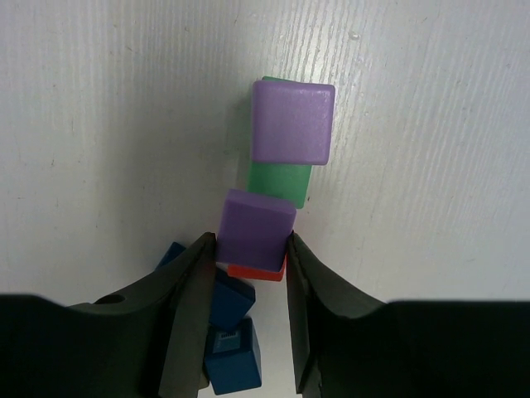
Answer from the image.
Would the lilac cube at pixel column 258, row 221 be too wide for fingers opened to 1 cm? Reply YES or NO.
Answer:
YES
In the wrist camera's frame, what's the left/right, up/down and forward/back translation from the green block at pixel column 284, row 182 to the lilac cube at pixel column 258, row 221? Measure in centimeters.
Answer:
1.2 left / 1.8 down / 2.2 back
